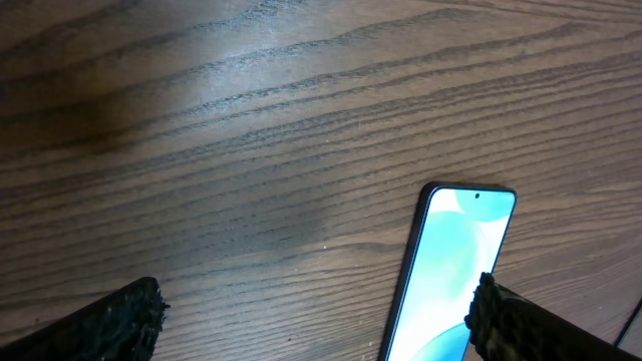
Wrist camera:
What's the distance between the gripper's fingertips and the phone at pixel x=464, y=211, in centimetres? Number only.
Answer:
13.9
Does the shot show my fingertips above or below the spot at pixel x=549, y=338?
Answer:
above
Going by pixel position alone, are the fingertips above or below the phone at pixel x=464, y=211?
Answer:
below
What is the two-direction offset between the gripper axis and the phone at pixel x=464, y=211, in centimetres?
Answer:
right: 8.9 and down: 3.2
